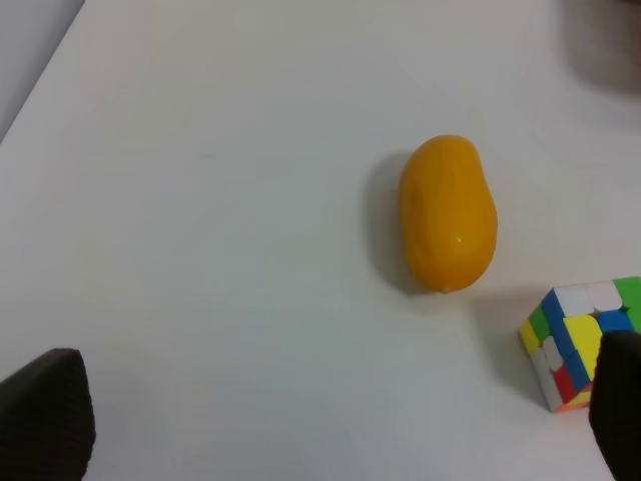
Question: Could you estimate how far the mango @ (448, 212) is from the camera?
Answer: 25.6 cm

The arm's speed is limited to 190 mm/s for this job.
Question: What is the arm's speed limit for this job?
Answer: The arm's speed limit is 190 mm/s.

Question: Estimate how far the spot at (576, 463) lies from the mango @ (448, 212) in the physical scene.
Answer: 11.0 cm

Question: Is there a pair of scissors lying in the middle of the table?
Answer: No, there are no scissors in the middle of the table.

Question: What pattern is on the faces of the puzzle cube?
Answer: Mixed-up coloured squares

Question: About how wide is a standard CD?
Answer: A standard CD is about 12 cm across.

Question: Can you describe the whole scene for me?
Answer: A smooth, orange-yellow, mango-like object lies on a pale tabletop, with a scrambled puzzle cube to its lower right. Black gripper fingers show at the lower left and lower right edges. Part of a dark reddish-brown object is visible in the top right corner.

